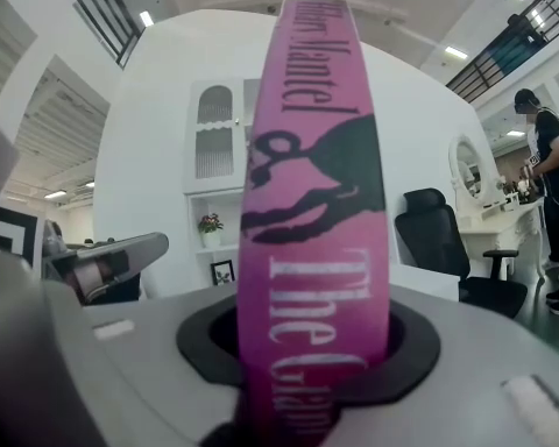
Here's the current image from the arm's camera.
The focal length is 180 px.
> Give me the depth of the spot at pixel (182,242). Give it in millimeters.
Somewhere near 944 mm.
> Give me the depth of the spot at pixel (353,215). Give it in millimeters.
Somewhere near 59 mm.
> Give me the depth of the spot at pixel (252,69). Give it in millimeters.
Somewhere near 994 mm.
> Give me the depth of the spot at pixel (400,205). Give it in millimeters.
Somewhere near 1015 mm.
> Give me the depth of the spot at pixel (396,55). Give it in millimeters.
Somewhere near 2348 mm.
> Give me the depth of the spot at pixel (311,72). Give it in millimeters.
Somewhere near 67 mm.
